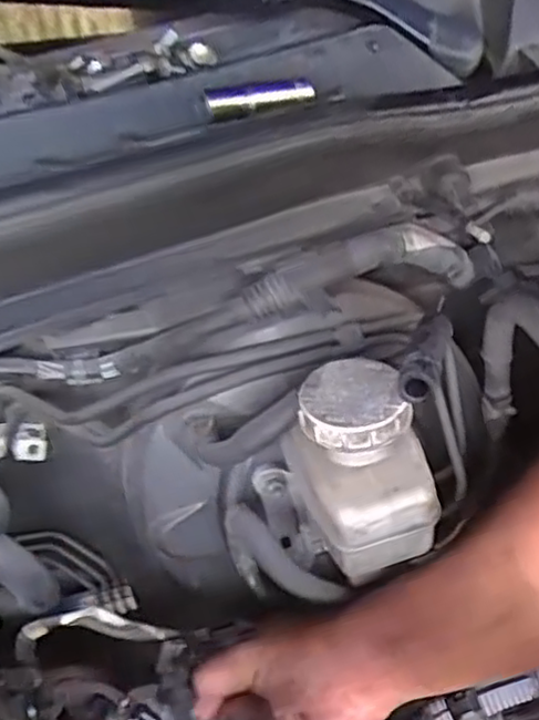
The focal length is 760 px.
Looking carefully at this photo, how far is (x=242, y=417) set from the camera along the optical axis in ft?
1.591

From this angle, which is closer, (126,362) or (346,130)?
(346,130)

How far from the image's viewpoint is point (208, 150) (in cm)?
39.8

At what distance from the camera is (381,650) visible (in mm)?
385

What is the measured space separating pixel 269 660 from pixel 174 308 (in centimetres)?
20.8

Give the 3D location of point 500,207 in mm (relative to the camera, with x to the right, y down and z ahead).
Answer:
(153, -97, 510)

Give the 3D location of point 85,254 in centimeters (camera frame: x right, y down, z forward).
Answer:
(-9.1, -4.9, 43.1)

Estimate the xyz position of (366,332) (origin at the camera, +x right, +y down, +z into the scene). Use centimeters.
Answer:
(6.1, -1.4, 47.1)

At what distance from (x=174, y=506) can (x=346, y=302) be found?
17.1 centimetres

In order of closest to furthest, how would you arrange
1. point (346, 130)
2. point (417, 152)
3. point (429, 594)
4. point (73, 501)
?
1. point (429, 594)
2. point (346, 130)
3. point (417, 152)
4. point (73, 501)

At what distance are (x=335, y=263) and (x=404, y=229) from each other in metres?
0.059

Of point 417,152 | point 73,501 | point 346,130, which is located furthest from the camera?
point 73,501

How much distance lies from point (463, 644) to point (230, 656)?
13.2 centimetres

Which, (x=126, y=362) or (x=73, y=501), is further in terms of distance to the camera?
(x=73, y=501)

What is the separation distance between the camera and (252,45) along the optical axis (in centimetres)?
50.4

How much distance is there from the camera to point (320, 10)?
0.496m

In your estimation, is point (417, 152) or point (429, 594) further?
point (417, 152)

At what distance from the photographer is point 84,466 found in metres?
0.588

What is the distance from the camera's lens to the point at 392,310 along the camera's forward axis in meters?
0.488

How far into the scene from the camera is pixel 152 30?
0.488 metres

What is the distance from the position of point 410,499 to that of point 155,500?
19.4cm

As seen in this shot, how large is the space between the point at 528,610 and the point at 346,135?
0.262 metres

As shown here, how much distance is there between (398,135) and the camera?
44.4 centimetres
